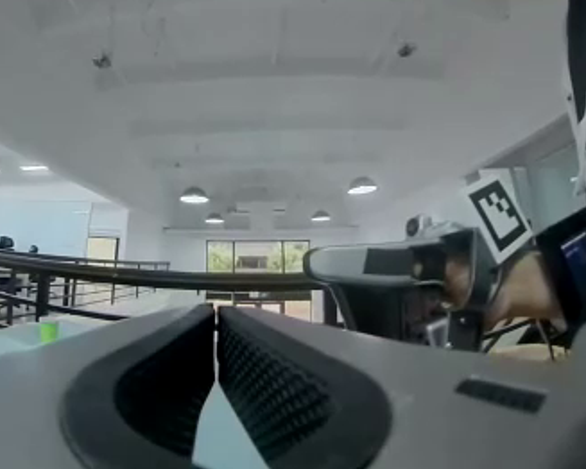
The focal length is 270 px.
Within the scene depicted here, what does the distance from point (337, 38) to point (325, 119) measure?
6.413ft

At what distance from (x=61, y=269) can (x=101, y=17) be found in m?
2.670

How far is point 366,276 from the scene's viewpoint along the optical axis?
0.712 feet

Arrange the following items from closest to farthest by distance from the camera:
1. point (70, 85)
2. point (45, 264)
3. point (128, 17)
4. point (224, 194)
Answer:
point (45, 264), point (128, 17), point (70, 85), point (224, 194)

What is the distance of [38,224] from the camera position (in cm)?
402.3

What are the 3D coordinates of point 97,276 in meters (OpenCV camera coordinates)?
(-0.876, 0.237, 1.058)

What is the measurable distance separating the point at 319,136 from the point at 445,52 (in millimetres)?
2769

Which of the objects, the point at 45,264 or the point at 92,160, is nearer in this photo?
the point at 45,264

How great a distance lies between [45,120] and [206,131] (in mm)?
2896

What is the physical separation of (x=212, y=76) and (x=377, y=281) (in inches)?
156.20

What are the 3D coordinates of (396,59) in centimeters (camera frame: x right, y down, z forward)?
(167.1, -243.5, 354.0)

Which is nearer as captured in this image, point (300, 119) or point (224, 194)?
point (300, 119)

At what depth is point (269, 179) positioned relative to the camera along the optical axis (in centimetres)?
641.9

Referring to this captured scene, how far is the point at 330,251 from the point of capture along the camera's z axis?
0.741 feet

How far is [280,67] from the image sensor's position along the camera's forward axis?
11.373 feet

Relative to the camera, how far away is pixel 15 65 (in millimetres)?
1476

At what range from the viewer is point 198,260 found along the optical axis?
6511 mm

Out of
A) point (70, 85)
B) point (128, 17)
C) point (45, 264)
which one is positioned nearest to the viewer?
point (45, 264)

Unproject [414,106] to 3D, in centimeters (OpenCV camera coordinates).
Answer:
(240.3, -226.5, 480.2)

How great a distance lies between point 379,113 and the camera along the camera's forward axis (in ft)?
16.349

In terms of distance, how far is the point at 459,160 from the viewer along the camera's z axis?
14.147ft

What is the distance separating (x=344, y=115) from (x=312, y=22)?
2.349 meters

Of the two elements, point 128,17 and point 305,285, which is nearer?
point 305,285
